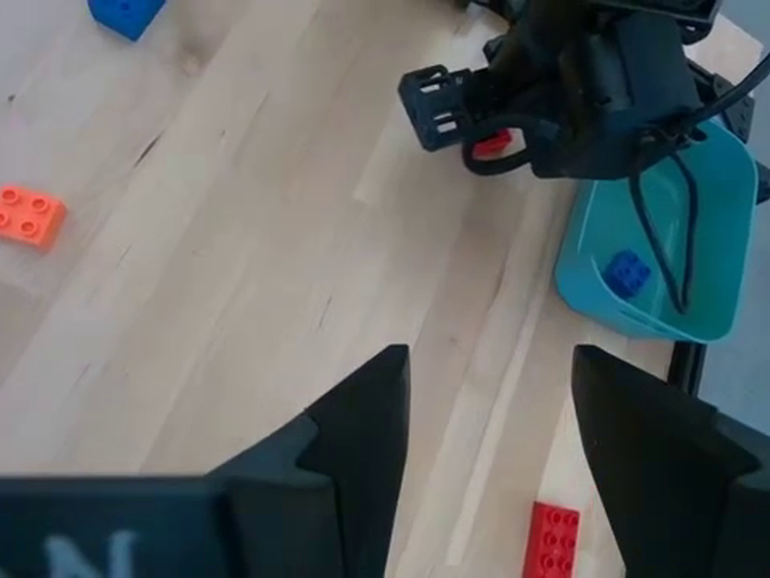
From the wrist camera view, is the red oblong block at column 554, row 538 on the gripper's left side?
Answer: no
Distance of the blue block at column 626, row 275 from the gripper fingertips? A rough figure will do. Use a full sentence.
Answer: The gap from the gripper tips to the blue block at column 626, row 275 is around 40 centimeters.
What is the remaining forward travel for the fingers to reach the red oblong block at column 554, row 538? A rough figure will do. Use a full sentence.
Answer: Along the gripper's pointing direction, the red oblong block at column 554, row 538 lies ahead of the fingertips by 21 centimeters.
